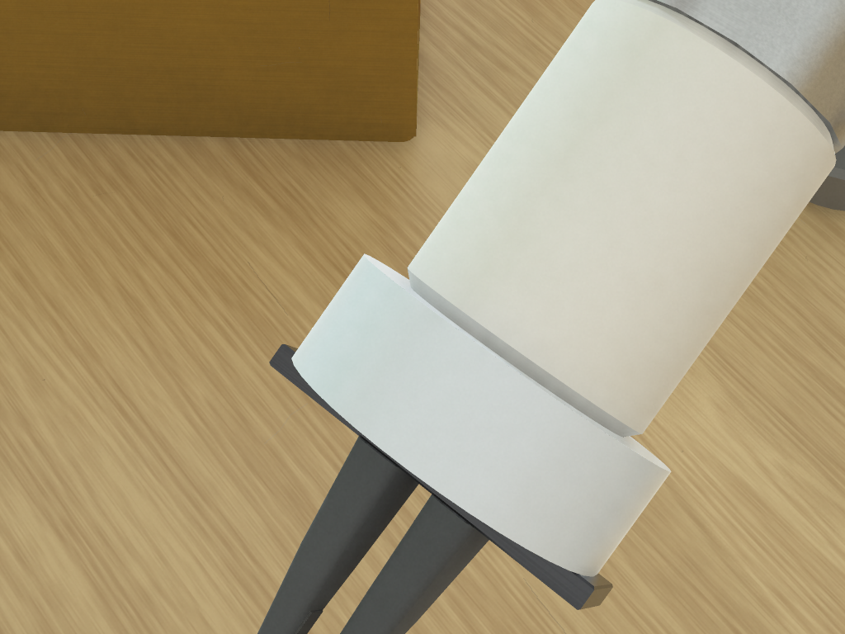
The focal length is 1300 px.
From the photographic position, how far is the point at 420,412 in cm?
25.2

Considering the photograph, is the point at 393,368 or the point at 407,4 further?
the point at 407,4

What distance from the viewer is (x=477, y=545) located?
28.9 cm

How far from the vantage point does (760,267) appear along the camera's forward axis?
27.8 centimetres

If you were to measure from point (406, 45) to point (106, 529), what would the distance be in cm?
30.1

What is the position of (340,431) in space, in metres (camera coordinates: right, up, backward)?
(-0.044, -0.061, -0.692)

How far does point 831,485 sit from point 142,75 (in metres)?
0.44

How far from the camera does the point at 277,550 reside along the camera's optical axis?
0.65 meters

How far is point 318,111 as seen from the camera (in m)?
0.77

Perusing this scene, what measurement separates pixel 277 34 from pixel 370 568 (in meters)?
0.29

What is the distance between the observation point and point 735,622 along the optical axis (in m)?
0.64

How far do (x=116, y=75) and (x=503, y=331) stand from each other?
0.54m

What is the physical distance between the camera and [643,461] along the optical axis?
0.26m

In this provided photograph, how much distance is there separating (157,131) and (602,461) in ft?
1.94

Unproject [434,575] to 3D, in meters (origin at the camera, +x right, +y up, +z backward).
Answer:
(0.003, -0.055, -0.280)

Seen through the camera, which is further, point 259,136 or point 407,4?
point 259,136

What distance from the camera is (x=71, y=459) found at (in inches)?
26.77

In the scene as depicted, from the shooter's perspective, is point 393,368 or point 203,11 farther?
point 203,11

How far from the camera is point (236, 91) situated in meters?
0.75

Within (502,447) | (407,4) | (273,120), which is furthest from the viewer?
(273,120)

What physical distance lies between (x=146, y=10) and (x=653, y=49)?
0.48 meters

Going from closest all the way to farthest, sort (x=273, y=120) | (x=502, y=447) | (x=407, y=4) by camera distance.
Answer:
1. (x=502, y=447)
2. (x=407, y=4)
3. (x=273, y=120)

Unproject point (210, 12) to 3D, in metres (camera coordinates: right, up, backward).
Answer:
(-0.112, 0.161, -0.688)
